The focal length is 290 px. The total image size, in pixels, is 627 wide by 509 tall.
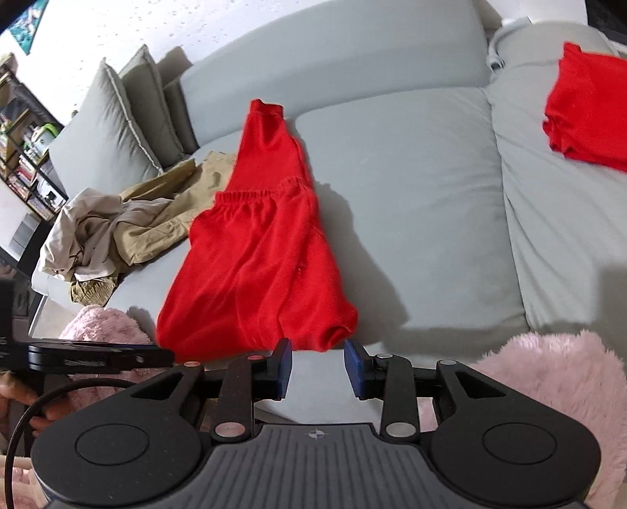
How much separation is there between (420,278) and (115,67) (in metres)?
1.328

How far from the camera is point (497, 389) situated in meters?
0.066

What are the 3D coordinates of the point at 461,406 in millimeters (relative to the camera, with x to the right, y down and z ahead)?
(35, 33, 60)

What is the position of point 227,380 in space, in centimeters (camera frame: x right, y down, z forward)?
(-2.6, 3.1, 7.7)

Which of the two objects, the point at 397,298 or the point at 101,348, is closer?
the point at 101,348

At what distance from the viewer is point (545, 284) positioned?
0.196 meters

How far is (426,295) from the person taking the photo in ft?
0.802

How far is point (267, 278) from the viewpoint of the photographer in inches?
10.77

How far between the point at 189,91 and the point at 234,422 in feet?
3.254

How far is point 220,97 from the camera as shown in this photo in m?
0.704

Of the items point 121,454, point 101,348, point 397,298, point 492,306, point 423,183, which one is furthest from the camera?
point 423,183

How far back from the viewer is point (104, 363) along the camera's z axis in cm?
17.1

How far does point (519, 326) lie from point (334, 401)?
0.550 feet

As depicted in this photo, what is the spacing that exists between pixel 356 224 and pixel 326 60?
18.81 inches

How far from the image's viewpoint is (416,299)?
0.807 feet

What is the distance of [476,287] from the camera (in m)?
0.230

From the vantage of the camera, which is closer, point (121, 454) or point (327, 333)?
point (121, 454)

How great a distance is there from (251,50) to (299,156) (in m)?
0.420

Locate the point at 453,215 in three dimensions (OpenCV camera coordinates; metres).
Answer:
(0.143, -0.062, 0.285)

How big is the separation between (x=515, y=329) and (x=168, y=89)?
108.5 centimetres

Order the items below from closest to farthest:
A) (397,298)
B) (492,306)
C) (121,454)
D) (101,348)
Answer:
(121,454), (101,348), (492,306), (397,298)

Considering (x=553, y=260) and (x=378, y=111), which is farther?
(x=378, y=111)

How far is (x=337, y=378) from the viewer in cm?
23.3
